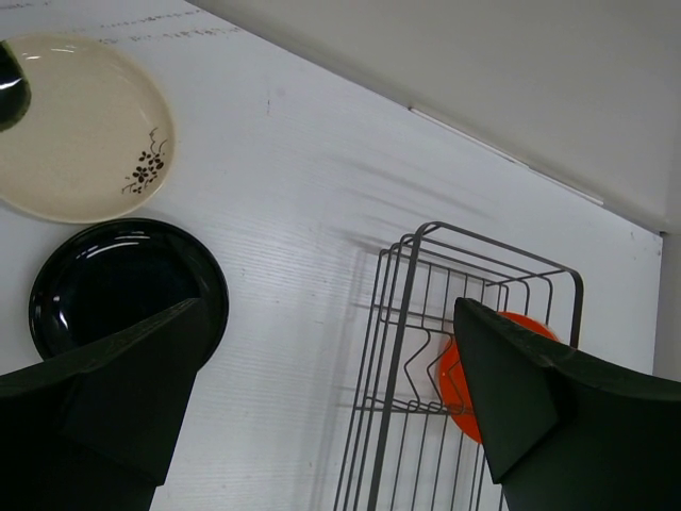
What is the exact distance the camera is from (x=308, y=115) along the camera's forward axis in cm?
44.7

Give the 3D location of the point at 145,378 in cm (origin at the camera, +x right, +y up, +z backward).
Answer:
(-5.1, -3.0, -10.6)

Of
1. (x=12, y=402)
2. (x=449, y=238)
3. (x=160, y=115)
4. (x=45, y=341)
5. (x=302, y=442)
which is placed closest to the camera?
(x=12, y=402)

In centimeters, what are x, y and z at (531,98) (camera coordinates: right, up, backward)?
(21.3, 18.5, -46.8)

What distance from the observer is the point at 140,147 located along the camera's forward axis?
1.193 ft

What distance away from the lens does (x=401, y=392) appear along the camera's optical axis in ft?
1.604

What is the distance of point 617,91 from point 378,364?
0.384m

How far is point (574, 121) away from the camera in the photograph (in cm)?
49.8

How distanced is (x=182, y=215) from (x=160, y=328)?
0.949ft

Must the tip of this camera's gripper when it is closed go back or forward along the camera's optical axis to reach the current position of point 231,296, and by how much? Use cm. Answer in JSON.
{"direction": "forward", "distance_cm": 25.0}

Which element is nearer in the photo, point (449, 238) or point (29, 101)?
point (29, 101)

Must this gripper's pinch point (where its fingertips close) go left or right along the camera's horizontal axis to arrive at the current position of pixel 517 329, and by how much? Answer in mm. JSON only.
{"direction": "right", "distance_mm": 51}

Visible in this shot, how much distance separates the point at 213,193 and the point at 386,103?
0.238 m

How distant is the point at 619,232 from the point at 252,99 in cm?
67.1

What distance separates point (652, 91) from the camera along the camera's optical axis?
0.415 metres

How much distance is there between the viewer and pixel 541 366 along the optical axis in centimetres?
8.5

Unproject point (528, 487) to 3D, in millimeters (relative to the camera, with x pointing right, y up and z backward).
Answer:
(41, -50, -92)

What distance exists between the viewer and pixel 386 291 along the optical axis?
487 millimetres

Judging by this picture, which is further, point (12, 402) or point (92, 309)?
point (92, 309)

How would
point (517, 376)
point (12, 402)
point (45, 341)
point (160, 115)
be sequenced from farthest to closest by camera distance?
point (160, 115) → point (45, 341) → point (517, 376) → point (12, 402)

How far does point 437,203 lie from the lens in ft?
1.738

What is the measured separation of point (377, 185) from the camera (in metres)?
0.486

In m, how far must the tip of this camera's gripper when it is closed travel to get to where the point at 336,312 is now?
0.306

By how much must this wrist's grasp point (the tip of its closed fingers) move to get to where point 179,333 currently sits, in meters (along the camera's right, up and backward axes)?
(-0.045, -0.006, 0.022)

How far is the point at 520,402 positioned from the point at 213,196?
35.5 centimetres

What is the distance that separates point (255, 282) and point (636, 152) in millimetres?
516

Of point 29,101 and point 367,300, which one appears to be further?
point 367,300
